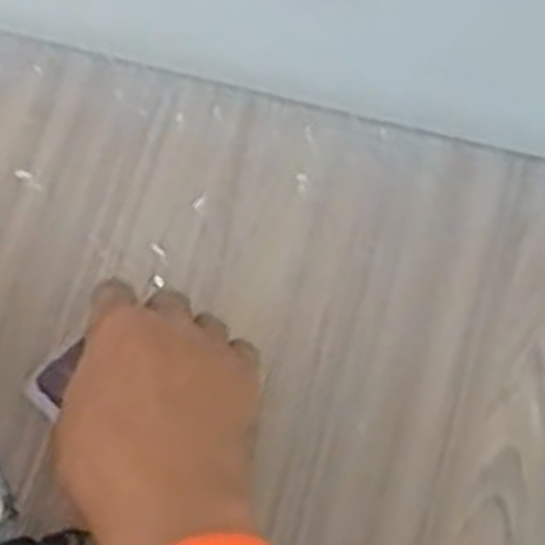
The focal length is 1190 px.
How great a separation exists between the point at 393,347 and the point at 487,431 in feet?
0.214

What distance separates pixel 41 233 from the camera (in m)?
0.663

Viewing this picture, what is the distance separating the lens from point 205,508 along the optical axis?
0.447 m

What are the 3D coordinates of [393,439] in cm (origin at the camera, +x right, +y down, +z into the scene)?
(6.4, 8.8, 63.2)

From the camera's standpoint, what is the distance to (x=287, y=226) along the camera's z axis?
666mm

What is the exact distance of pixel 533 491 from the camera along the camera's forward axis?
62.6cm

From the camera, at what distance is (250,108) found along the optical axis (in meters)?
0.690

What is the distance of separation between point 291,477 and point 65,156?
0.728ft

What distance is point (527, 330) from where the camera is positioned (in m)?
0.651

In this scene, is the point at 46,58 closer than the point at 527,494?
No

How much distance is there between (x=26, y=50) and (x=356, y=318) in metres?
0.250

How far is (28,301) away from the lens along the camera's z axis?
2.133ft

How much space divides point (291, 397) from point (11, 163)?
209 millimetres

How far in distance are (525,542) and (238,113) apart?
282 mm

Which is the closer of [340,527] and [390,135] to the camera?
[340,527]

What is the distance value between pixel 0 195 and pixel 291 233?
0.166m

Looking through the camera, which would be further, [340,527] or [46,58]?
[46,58]

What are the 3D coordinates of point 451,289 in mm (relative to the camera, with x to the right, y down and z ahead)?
(97, 9, 655)

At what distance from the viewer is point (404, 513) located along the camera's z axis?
620 millimetres

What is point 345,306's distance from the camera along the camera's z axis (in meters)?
0.654

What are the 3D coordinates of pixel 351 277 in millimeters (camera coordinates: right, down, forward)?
(43, 3, 658)
